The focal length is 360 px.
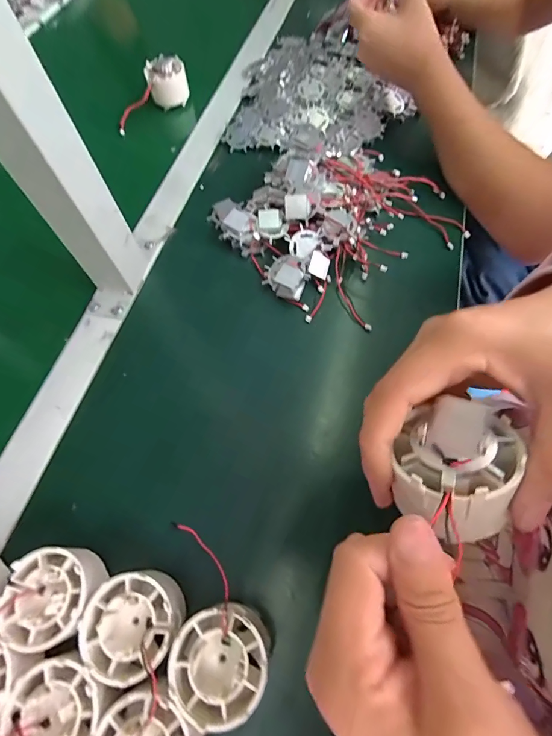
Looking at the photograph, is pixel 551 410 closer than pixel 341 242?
Yes

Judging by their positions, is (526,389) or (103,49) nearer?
(526,389)

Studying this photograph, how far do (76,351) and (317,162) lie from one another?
0.283 metres

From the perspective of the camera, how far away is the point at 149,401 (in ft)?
1.320

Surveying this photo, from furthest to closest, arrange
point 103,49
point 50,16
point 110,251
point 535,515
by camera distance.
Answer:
point 103,49, point 50,16, point 110,251, point 535,515

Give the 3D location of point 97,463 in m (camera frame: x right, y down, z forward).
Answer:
(-0.178, 0.095, 0.355)

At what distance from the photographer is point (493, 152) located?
0.345 meters

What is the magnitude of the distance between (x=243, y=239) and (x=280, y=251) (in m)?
0.038

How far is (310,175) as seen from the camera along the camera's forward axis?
0.330 meters

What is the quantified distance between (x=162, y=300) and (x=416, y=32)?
0.376m

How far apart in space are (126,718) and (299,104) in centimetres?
57.4

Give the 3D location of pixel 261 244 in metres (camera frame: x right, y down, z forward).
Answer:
(-0.015, -0.123, 0.360)

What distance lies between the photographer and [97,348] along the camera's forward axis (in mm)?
332

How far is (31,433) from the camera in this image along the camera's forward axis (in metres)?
0.293

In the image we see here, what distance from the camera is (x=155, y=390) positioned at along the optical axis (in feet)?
1.338

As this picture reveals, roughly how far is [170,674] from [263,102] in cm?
56.6

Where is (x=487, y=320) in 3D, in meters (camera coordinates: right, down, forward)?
(0.087, -0.019, 0.147)

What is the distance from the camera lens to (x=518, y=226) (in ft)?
1.153

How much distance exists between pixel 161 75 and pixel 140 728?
0.650m

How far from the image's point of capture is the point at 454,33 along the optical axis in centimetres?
50.3

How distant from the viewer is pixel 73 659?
195mm

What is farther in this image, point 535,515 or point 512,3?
point 512,3

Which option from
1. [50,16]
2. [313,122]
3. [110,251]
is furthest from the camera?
[50,16]
